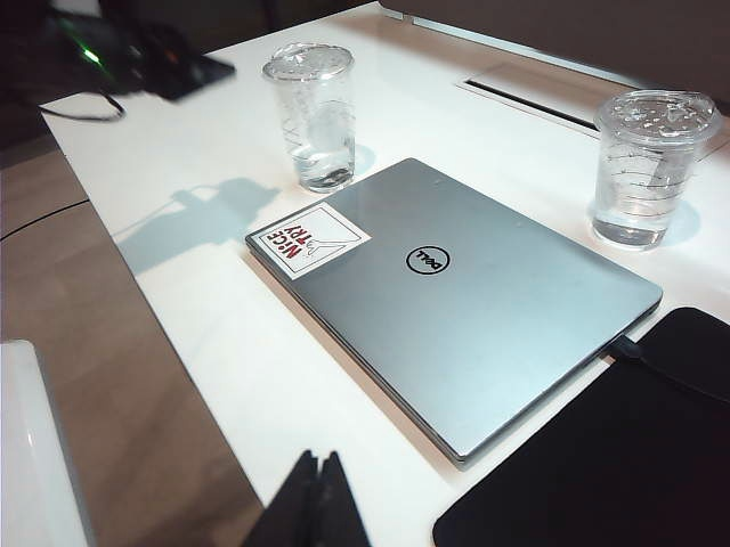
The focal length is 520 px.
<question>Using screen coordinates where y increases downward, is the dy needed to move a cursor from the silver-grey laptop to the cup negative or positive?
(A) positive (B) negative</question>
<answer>B</answer>
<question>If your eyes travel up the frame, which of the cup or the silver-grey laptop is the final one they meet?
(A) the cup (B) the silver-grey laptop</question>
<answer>A</answer>
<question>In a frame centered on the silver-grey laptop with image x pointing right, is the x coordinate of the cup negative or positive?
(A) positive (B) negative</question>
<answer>B</answer>
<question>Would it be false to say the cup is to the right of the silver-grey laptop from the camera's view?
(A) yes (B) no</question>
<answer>A</answer>
